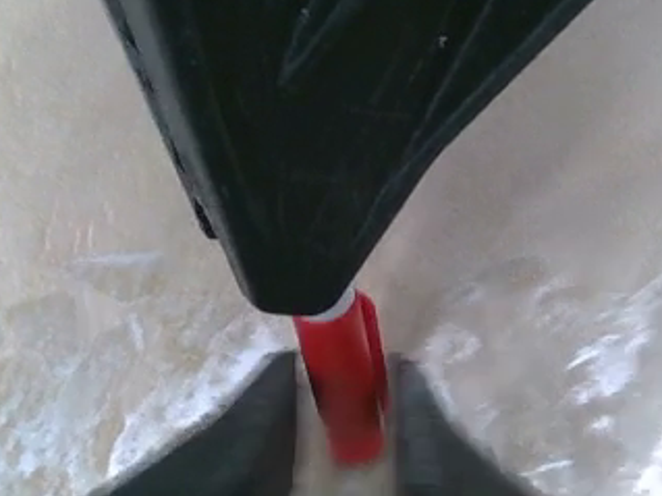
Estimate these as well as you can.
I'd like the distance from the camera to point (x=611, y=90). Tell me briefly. 6.7 inches or so.
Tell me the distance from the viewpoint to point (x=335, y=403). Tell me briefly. About 5.6 inches.
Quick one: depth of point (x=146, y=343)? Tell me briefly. It's 6.7 inches away.
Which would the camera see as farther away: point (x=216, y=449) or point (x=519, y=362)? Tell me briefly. Probably point (x=519, y=362).
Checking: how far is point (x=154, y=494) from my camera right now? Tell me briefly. Somewhere near 3.5 inches.
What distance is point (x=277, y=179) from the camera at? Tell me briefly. I'd say 3.5 inches.
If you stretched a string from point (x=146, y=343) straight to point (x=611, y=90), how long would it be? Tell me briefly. ~4.4 inches
